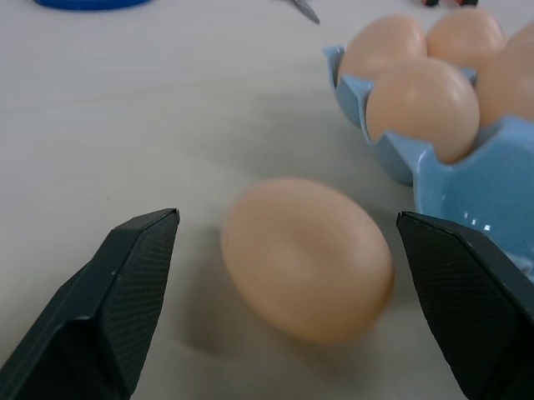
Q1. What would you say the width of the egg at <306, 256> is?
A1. 2.0 inches, roughly.

